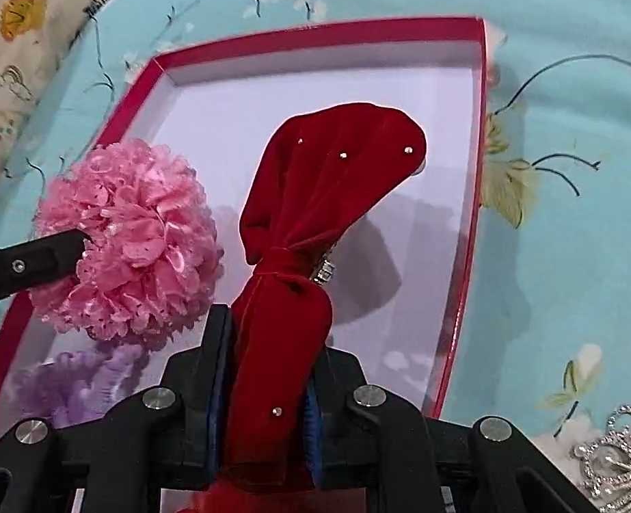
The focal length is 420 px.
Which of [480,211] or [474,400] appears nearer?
[474,400]

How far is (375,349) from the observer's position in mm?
149

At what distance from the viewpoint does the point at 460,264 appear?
15.0 cm

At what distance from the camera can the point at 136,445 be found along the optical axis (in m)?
0.066

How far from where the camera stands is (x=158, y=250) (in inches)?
6.14

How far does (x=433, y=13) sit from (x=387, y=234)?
0.127m

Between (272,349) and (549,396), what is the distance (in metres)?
0.095

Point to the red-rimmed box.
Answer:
(468, 217)

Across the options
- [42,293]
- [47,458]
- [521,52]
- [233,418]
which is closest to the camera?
[47,458]

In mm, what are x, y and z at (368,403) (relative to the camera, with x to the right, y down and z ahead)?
(11, 30, 83)

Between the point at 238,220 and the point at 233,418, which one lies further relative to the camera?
the point at 238,220

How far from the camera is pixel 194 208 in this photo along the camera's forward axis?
0.543 ft

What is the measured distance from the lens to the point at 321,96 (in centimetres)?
20.9

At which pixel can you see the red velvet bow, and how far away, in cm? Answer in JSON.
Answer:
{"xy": [304, 231], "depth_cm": 12.4}

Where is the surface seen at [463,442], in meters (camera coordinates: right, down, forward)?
(0.031, 0.038, 0.077)

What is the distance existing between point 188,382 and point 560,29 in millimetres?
221

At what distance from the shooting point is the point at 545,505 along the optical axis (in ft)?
0.189

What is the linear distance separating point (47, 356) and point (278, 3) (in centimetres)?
25.9

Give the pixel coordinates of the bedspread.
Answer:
(625, 81)

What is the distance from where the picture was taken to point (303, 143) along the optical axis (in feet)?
0.462
